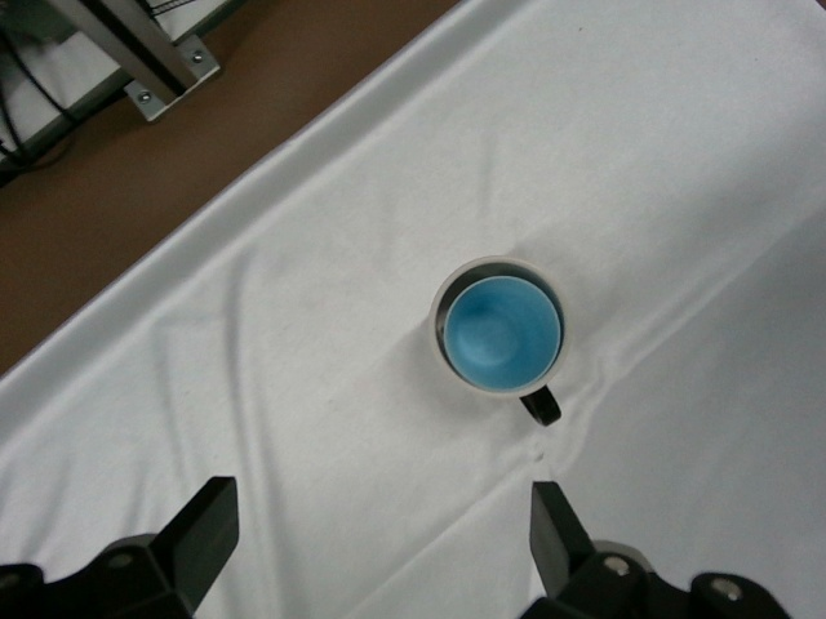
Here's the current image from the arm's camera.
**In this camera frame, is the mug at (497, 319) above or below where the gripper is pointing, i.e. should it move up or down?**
Up

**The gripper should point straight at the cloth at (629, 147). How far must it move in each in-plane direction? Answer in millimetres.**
Right: 189 mm, then up: 180 mm

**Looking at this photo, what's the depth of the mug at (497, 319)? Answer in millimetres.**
~335 mm

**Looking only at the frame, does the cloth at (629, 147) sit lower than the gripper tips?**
No

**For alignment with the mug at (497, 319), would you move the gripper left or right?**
Right

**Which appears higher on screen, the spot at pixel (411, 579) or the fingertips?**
The fingertips

